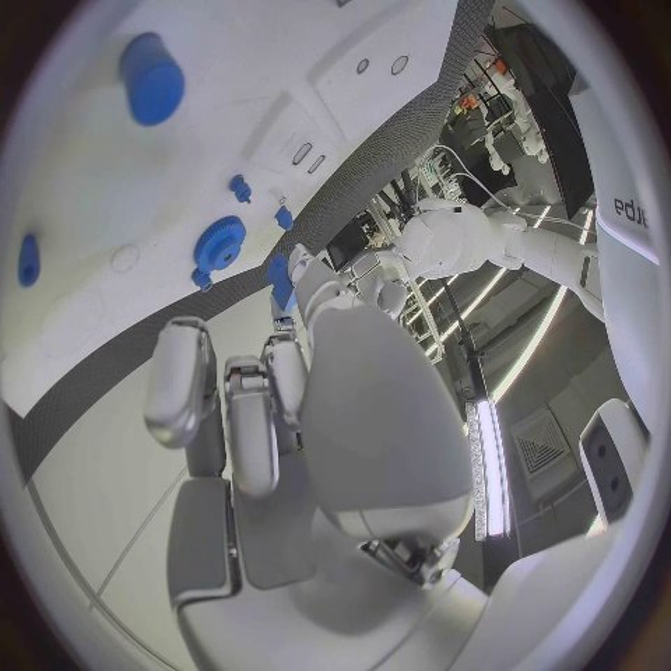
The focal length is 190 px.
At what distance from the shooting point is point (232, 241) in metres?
0.180

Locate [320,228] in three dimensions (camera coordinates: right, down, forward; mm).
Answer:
(-23, -235, 485)

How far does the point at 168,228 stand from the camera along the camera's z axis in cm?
11.0

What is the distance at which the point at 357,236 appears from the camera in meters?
1.763

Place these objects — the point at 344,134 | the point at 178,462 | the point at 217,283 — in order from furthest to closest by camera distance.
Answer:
the point at 178,462
the point at 217,283
the point at 344,134

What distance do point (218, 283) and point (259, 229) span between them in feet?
0.352

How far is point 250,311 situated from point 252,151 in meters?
1.120

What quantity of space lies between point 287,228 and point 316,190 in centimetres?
8.2

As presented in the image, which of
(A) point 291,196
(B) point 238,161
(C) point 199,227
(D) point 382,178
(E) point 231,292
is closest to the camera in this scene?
(B) point 238,161

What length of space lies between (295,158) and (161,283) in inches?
6.73

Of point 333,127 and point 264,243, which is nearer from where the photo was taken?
point 333,127

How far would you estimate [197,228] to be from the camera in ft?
0.460

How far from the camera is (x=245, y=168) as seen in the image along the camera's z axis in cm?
12.9

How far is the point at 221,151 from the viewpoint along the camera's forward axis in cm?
9.8

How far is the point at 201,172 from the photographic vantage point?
0.323 feet

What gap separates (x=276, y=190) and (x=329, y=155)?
7.3 cm

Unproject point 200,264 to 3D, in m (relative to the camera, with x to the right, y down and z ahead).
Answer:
(-0.136, -0.060, 0.168)

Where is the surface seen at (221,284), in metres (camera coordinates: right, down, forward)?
(-0.188, -0.072, 0.295)

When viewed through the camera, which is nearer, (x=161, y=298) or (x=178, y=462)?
(x=161, y=298)

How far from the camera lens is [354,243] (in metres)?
1.789

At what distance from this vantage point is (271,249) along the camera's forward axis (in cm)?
34.0

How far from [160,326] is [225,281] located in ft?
0.421

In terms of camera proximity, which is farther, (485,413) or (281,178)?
(485,413)
